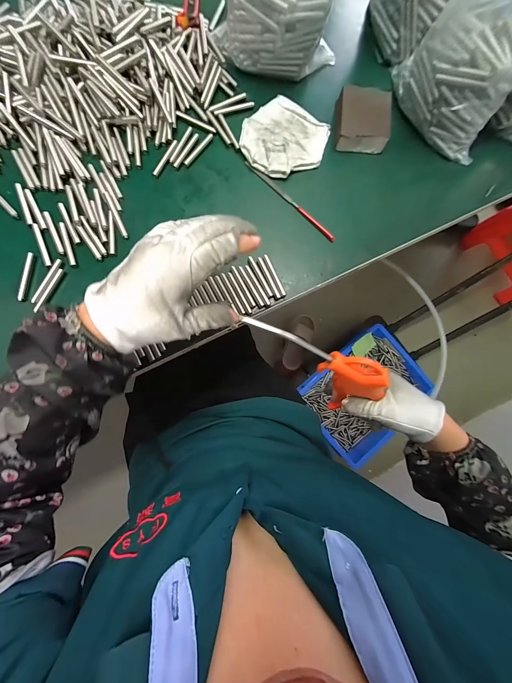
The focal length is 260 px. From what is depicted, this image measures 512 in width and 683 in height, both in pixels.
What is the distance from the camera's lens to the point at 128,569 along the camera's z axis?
0.19 metres

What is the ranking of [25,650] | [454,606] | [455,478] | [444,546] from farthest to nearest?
[455,478] > [444,546] > [454,606] > [25,650]

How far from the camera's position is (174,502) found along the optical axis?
24.6cm

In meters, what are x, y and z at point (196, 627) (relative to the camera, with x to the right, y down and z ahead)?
(-0.033, 0.161, 0.144)

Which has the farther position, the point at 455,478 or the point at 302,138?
the point at 302,138

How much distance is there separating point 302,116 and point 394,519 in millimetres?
498

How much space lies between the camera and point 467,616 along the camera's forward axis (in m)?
0.16

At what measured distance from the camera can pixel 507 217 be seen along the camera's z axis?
1.13 metres

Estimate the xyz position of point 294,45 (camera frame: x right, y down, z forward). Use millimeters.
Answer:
(50, -382, 329)

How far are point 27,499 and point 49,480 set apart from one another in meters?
0.02

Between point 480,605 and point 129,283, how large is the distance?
1.084 feet

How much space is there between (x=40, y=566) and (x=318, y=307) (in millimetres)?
1042

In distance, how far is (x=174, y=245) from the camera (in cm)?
19.4

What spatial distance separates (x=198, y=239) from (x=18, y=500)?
9.23 inches

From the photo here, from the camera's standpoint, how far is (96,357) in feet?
0.62

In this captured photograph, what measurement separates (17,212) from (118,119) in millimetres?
172

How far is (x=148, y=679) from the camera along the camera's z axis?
12.1 cm

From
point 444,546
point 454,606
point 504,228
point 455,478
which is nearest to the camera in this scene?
point 454,606

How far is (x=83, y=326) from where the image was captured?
0.611 ft

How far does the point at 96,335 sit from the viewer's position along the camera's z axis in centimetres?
18.8

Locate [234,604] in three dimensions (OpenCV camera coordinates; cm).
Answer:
(-1.4, 16.7, 16.2)

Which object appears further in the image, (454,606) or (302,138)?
(302,138)

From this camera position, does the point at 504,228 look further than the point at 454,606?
Yes
